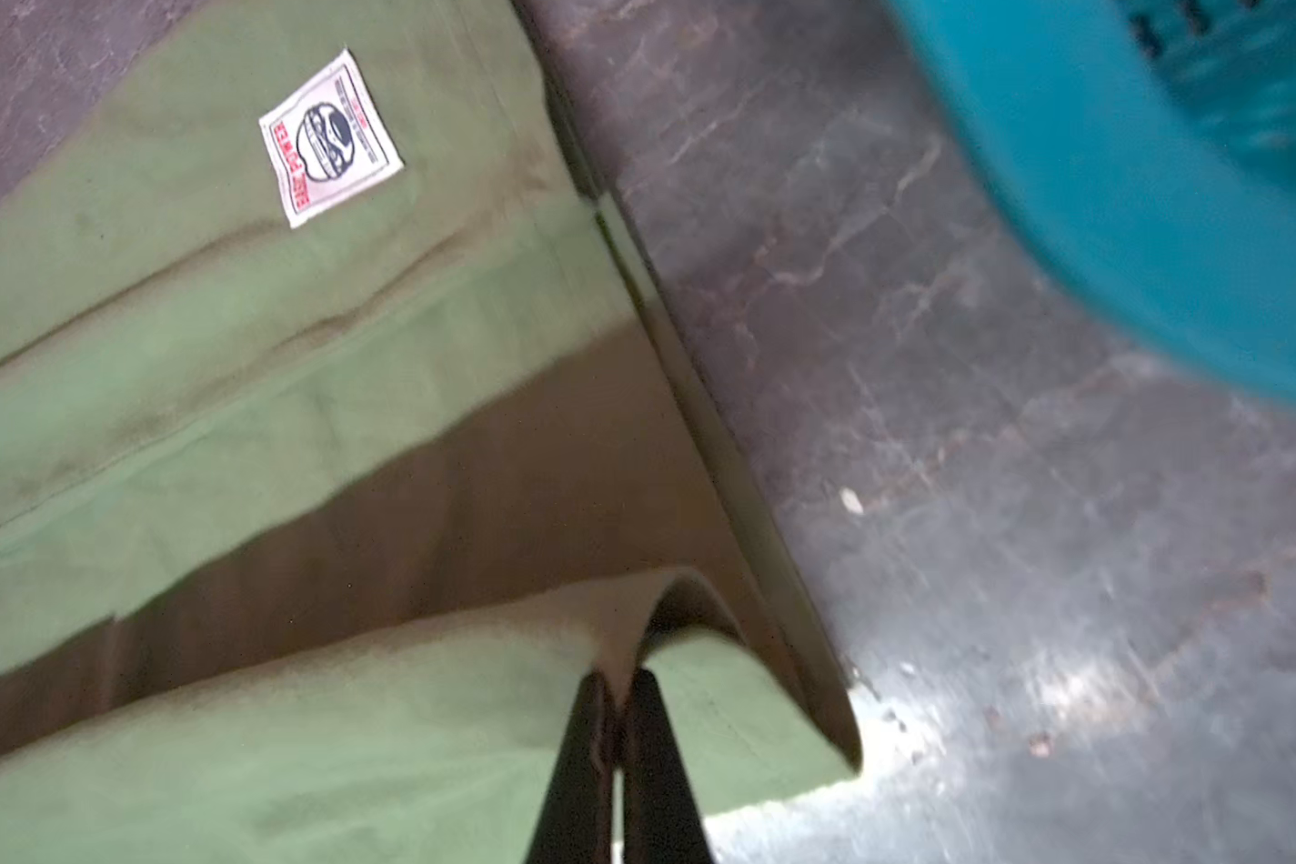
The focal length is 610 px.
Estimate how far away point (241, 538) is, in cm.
19.9
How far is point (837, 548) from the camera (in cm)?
15.4
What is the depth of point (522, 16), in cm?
17.5
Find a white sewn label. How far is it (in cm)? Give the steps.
Location: (330, 150)
Endpoints: (296, 91), (350, 197)
Span in pixels = √((350 - 296)² + (197 - 91)²) = 119 px
Actual span ≈ 3.9 cm
Distance from the camera = focal length × actual span / span in pixels = 610 × 3.9 / 119 = 20.0 cm
